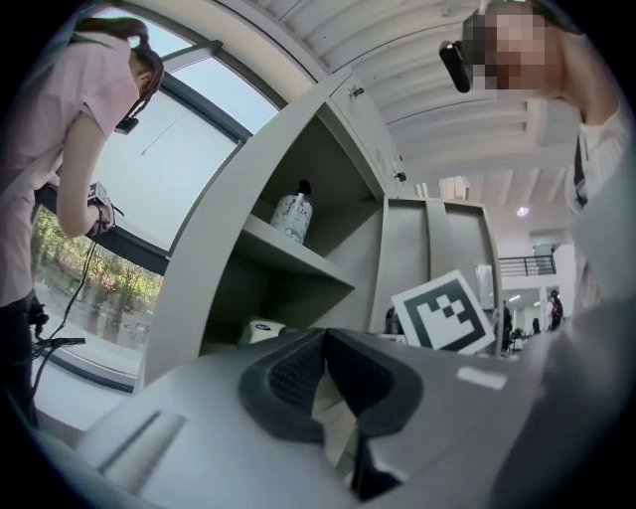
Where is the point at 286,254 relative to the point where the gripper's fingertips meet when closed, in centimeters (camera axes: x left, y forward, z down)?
(4.8, 7.2, -5.3)

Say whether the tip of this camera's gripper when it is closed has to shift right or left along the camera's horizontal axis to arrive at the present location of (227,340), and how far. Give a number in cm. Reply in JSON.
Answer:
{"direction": "left", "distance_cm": 21.2}

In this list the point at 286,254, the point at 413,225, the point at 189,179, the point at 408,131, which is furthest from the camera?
the point at 408,131

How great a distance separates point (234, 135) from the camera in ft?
1.989

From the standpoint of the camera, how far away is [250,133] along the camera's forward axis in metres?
0.668

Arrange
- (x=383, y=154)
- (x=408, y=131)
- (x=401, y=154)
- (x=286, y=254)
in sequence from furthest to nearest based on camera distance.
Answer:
(x=401, y=154), (x=408, y=131), (x=383, y=154), (x=286, y=254)

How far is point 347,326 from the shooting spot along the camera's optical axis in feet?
0.905

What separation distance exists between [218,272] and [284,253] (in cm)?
10.4

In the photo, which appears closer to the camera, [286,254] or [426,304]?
[426,304]

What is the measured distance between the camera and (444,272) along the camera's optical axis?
0.713 ft

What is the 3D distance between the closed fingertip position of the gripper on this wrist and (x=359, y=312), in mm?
186

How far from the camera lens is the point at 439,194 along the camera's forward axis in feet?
9.674

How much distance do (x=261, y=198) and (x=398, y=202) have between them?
0.409m

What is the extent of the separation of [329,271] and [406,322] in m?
0.154

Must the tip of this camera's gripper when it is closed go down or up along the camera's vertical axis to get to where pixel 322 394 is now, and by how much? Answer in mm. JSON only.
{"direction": "down", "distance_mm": 184}

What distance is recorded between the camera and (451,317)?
76 millimetres

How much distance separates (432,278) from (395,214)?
16.1 cm

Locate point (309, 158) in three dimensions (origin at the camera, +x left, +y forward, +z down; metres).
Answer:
(0.020, 0.275, -0.197)

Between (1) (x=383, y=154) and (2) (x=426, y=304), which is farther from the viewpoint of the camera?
(1) (x=383, y=154)

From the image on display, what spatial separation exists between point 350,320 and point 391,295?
9.2 centimetres

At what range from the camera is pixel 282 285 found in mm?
459

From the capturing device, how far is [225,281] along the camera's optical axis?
40.2cm

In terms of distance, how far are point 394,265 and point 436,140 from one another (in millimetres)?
1696

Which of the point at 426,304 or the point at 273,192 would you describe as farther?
the point at 273,192

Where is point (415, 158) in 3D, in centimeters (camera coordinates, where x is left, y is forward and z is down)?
(-103.7, 128.8, -104.0)

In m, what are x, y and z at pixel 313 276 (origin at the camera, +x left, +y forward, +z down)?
(0.015, 0.390, 0.057)

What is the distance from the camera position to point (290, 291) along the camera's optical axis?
1.396 feet
